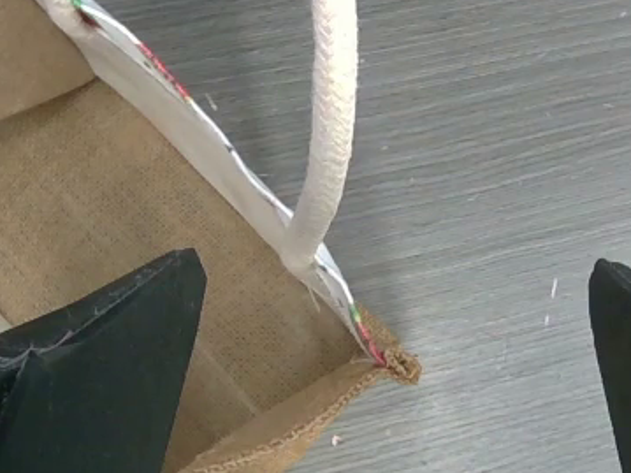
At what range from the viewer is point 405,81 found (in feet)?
1.198

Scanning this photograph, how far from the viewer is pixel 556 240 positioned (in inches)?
13.83

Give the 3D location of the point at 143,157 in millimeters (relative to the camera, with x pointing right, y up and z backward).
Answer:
(-87, 41, -361)

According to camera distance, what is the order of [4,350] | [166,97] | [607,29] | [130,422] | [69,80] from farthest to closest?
[607,29] > [69,80] > [166,97] > [130,422] > [4,350]

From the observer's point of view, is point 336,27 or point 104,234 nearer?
point 336,27

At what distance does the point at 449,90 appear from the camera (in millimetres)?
364

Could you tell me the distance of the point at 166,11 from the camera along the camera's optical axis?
0.375 meters

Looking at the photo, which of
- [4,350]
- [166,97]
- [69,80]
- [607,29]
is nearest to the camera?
[4,350]

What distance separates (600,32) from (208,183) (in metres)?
0.231

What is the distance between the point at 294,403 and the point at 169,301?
0.368 feet

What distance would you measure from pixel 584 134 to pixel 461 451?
0.178 meters

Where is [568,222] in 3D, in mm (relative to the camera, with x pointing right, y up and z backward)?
(134, 7, -352)

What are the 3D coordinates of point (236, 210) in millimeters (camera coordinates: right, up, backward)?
(-39, 14, -356)

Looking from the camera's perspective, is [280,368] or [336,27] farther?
[280,368]

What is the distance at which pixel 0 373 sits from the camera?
0.289 ft

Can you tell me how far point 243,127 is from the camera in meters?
0.366

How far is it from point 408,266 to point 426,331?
3.4 cm

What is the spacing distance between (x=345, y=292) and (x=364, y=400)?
0.515ft

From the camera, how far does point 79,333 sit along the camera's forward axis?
103mm

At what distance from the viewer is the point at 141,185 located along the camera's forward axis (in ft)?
1.180

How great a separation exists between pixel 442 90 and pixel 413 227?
0.077 meters

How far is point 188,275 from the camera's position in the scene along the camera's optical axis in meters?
0.150

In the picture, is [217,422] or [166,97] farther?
[217,422]
